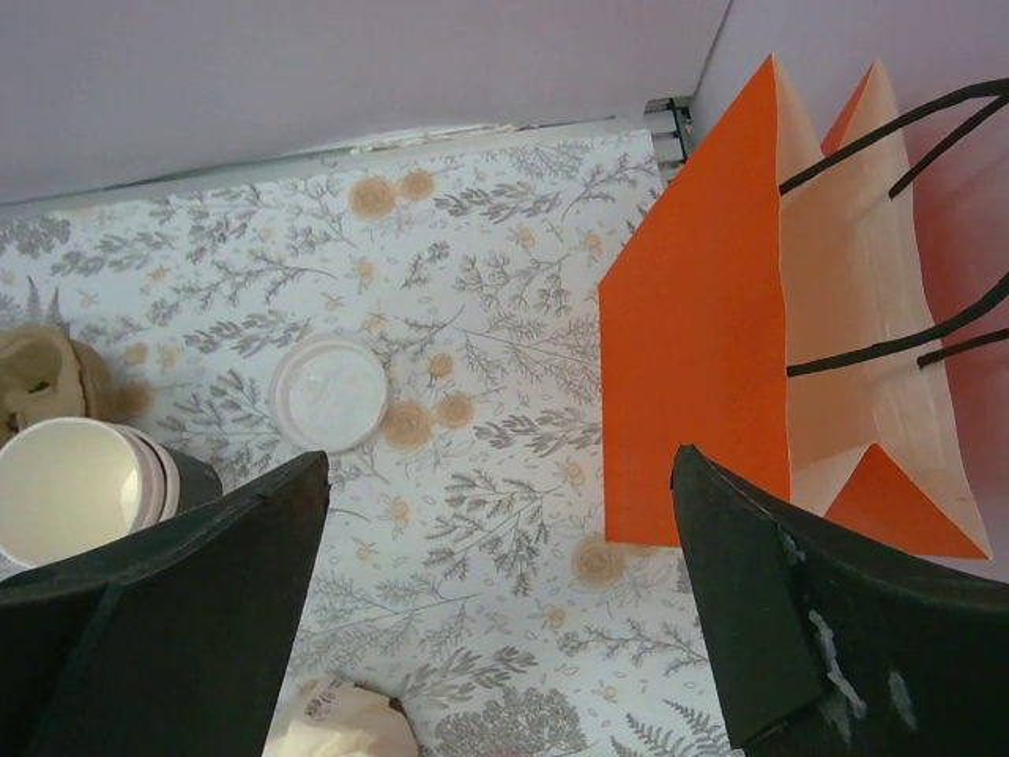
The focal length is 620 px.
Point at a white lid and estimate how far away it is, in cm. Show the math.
Pixel: (331, 387)
Opposite edges: (271, 394), (387, 394)
Span in the image = 387 - 271 = 116 px
True span ≈ 9.1 cm
Distance = focal length × true span / span in the image = 620 × 9.1 / 116 = 48.6 cm
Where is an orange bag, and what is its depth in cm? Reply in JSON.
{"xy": [741, 283], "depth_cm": 26.8}
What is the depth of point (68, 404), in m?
0.42
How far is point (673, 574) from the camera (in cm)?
47.0
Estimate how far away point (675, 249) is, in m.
0.35
